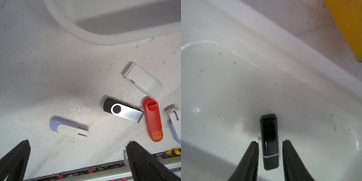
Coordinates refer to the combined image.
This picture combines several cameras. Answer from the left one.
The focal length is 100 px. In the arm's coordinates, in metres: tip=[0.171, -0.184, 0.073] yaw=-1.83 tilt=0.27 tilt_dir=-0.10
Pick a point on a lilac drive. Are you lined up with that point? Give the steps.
Lilac drive: at (69, 129)
Spot straight below the gripper: (82, 116)
Offset right in the picture: about -0.020 m
Offset up in the picture: about -0.019 m
Picture right, in the arm's axes = (cos(yaw), sin(yaw)) = (cos(-1.83), sin(-1.83)) = (-0.256, -0.967)
Picture up, in the arm's axes = (-sin(yaw), cos(yaw)) = (0.967, -0.256)
Move = offset right * picture right + offset up * picture up = -0.020 * (-0.256, -0.967) + (-0.019) * (0.967, -0.256) = (-0.013, 0.024) m
Goal = tip + move = (0.171, -0.184) + (-0.013, 0.024) = (0.158, -0.160) m
Distance to move = sqrt((-0.013)^2 + 0.024^2) = 0.027 m
Lined up (within 0.02 m)? 0.027 >= 0.02, so no
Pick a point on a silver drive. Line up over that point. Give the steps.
Silver drive: at (122, 112)
Spot straight below the gripper: (82, 116)
Offset right in the picture: about 0.056 m
Offset up in the picture: about 0.011 m
Picture right, in the arm's axes = (cos(yaw), sin(yaw)) = (cos(-1.83), sin(-1.83)) = (-0.256, -0.967)
Picture up, in the arm's axes = (-sin(yaw), cos(yaw)) = (0.967, -0.256)
Move = offset right * picture right + offset up * picture up = 0.056 * (-0.256, -0.967) + 0.011 * (0.967, -0.256) = (-0.004, -0.057) m
Goal = tip + move = (0.171, -0.184) + (-0.004, -0.057) = (0.167, -0.241) m
Distance to move = sqrt((-0.004)^2 + (-0.057)^2) = 0.057 m
Lined up before moving (within 0.02 m)? 0.057 >= 0.02, so no
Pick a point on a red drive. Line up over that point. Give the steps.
Red drive: at (152, 119)
Spot straight below the gripper: (82, 116)
Offset right in the picture: about 0.099 m
Offset up in the picture: about -0.001 m
Picture right, in the arm's axes = (cos(yaw), sin(yaw)) = (cos(-1.83), sin(-1.83)) = (-0.256, -0.967)
Picture up, in the arm's axes = (-sin(yaw), cos(yaw)) = (0.967, -0.256)
Move = offset right * picture right + offset up * picture up = 0.099 * (-0.256, -0.967) + (-0.001) * (0.967, -0.256) = (-0.026, -0.095) m
Goal = tip + move = (0.171, -0.184) + (-0.026, -0.095) = (0.145, -0.279) m
Distance to move = sqrt((-0.026)^2 + (-0.095)^2) = 0.098 m
Lined up before moving (within 0.02 m)? 0.098 >= 0.02, so no
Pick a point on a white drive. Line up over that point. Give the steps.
White drive: at (142, 80)
Spot straight below the gripper: (82, 116)
Offset right in the picture: about 0.078 m
Offset up in the picture: about 0.052 m
Picture right, in the arm's axes = (cos(yaw), sin(yaw)) = (cos(-1.83), sin(-1.83)) = (-0.256, -0.967)
Picture up, in the arm's axes = (-sin(yaw), cos(yaw)) = (0.967, -0.256)
Move = offset right * picture right + offset up * picture up = 0.078 * (-0.256, -0.967) + 0.052 * (0.967, -0.256) = (0.030, -0.089) m
Goal = tip + move = (0.171, -0.184) + (0.030, -0.089) = (0.201, -0.273) m
Distance to move = sqrt(0.030^2 + (-0.089)^2) = 0.094 m
Lined up before moving (within 0.02 m)? 0.094 >= 0.02, so no
